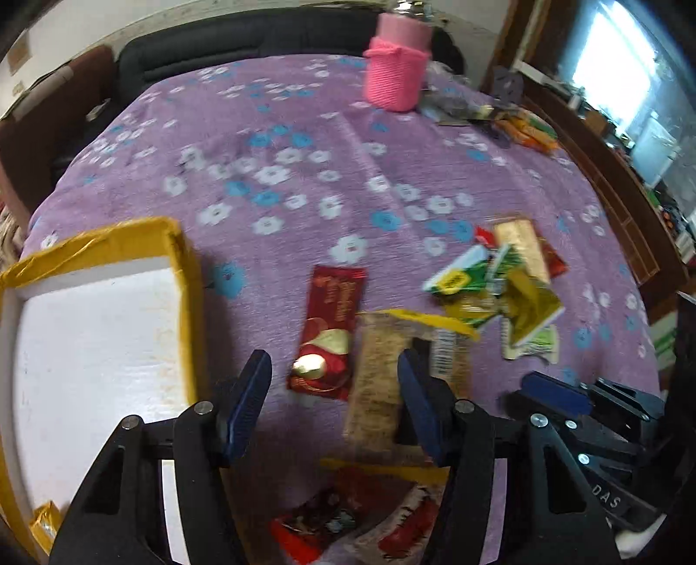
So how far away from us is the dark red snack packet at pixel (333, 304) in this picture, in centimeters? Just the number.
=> 16.3
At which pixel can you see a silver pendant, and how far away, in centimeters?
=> no silver pendant in view
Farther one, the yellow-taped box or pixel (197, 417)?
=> yellow-taped box
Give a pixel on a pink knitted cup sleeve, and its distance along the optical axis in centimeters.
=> (396, 74), 25.9 centimeters
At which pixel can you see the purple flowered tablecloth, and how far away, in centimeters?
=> (305, 174), 21.6 centimeters
